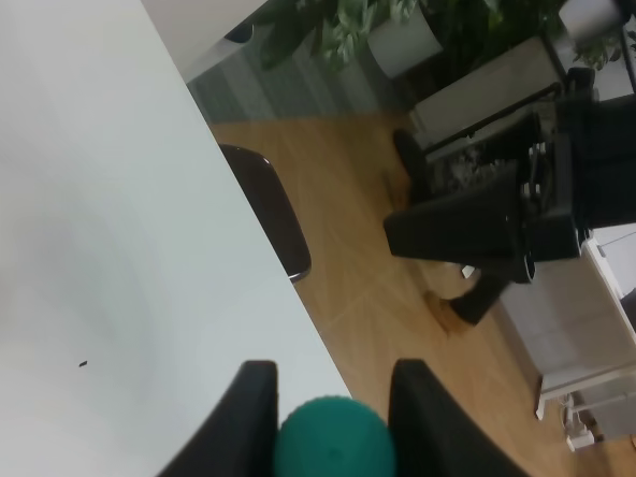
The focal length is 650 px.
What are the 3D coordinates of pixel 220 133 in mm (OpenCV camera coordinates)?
(-325, -350, 2184)

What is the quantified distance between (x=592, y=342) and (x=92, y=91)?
4.01 m

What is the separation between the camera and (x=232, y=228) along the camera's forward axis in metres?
0.55

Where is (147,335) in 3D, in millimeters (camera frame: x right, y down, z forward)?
(-110, 63, 421)

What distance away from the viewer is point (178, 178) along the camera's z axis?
0.51 metres

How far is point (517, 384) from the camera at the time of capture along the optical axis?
3.65m

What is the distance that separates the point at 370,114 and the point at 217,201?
2957 mm

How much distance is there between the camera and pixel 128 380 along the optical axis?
0.39m

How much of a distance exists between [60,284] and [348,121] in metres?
2.85

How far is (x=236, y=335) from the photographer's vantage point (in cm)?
50.0

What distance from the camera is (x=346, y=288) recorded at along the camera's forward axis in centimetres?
247.1

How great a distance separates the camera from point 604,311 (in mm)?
3875

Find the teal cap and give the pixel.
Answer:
(334, 451)

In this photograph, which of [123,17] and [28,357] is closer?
[28,357]

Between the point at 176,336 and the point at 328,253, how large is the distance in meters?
2.02

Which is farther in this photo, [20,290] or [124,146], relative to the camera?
[124,146]

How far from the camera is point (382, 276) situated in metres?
2.78

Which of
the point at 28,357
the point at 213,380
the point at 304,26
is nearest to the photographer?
the point at 28,357
